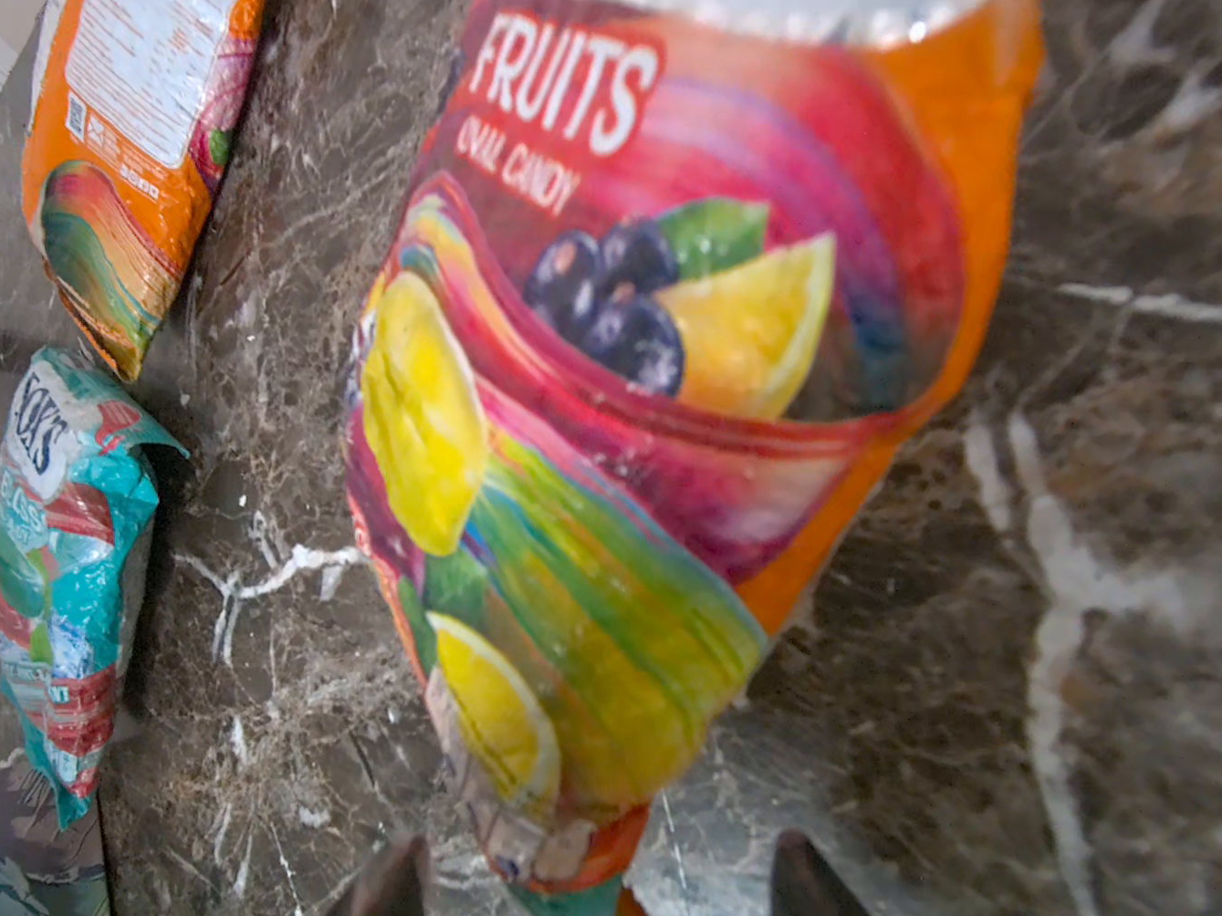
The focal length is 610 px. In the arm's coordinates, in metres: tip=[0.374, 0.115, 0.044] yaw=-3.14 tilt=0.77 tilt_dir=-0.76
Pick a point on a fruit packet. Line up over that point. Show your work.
Fruit packet: at (684, 295)
Where the gripper would land: (588, 869)
Error right in the picture ~ 0.027 m
Error up in the picture ~ 0.070 m
Picture right, in the arm's axes = (cos(yaw), sin(yaw)) = (cos(-3.14), sin(-3.14)) = (-1.000, -0.002)
Picture up, in the arm's axes = (-sin(yaw), cos(yaw)) = (0.002, -1.000)
Move = error right * picture right + error up * picture up = 0.027 * (-1.000, -0.002) + 0.070 * (0.002, -1.000) = (-0.027, -0.070) m
New position = tip + move = (0.374, 0.115) + (-0.027, -0.070) = (0.347, 0.045) m
Distance to move = sqrt((-0.027)**2 + (-0.070)**2) = 0.075 m
Lined up already (within 0.02 m)? 0.075 >= 0.02, so no
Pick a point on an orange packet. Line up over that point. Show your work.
Orange packet: at (149, 44)
Where the gripper would land: (588, 869)
Error right in the picture ~ -0.171 m
Error up in the picture ~ 0.195 m
Picture right, in the arm's axes = (cos(yaw), sin(yaw)) = (cos(-3.14), sin(-3.14)) = (-1.000, -0.002)
Picture up, in the arm's axes = (-sin(yaw), cos(yaw)) = (0.002, -1.000)
Move = error right * picture right + error up * picture up = -0.171 * (-1.000, -0.002) + 0.195 * (0.002, -1.000) = (0.171, -0.195) m
New position = tip + move = (0.374, 0.115) + (0.171, -0.195) = (0.545, -0.080) m
Distance to move = sqrt(0.171**2 + (-0.195)**2) = 0.259 m
Lined up already (within 0.02 m)? 0.259 >= 0.02, so no
